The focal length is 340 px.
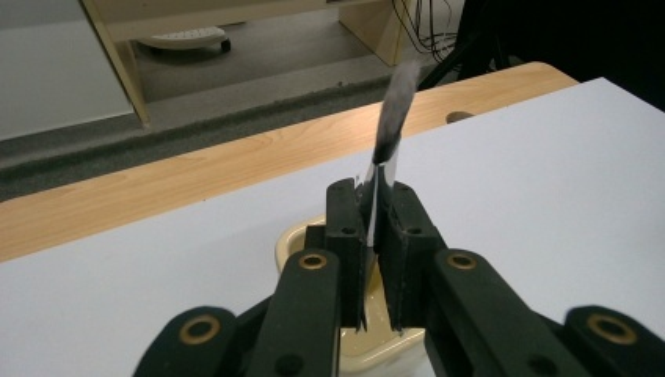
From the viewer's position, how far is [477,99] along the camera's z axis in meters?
0.50

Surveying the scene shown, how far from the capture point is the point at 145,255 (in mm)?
290

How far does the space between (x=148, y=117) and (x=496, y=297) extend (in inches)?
60.85

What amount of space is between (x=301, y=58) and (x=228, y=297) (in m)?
1.62

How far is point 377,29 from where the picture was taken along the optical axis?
5.622ft

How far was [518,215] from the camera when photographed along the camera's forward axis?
1.099ft

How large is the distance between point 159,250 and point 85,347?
0.276 ft

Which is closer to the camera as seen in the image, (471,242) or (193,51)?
(471,242)

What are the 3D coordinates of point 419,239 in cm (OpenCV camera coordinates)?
(2.0, 1.2, 7.8)

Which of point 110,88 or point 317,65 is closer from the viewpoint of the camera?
point 110,88

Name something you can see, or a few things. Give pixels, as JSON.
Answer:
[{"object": "cup", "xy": [294, 242]}]

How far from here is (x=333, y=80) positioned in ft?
5.25

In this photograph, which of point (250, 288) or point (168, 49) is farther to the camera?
point (168, 49)

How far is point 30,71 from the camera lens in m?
1.03

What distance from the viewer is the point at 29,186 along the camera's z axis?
1124 mm

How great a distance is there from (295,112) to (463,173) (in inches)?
45.07

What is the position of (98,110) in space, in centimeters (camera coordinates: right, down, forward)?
(-83.6, -27.7, 120.1)

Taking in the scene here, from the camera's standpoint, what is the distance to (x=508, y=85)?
52.7cm
